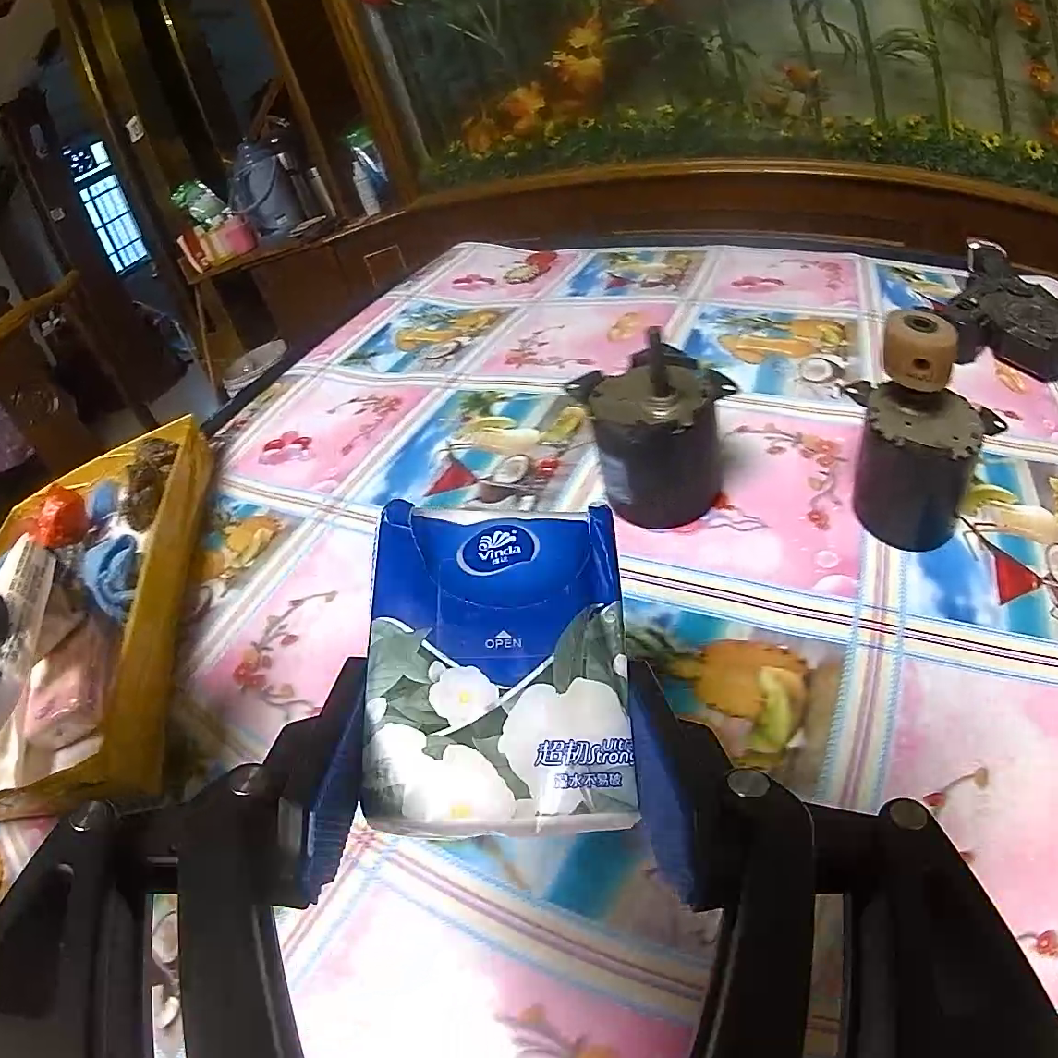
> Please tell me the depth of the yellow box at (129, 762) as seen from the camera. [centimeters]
20.2
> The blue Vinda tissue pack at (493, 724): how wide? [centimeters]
5.1
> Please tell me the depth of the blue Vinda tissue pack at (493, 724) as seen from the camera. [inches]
4.0
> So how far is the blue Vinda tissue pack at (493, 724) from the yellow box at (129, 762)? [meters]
0.204
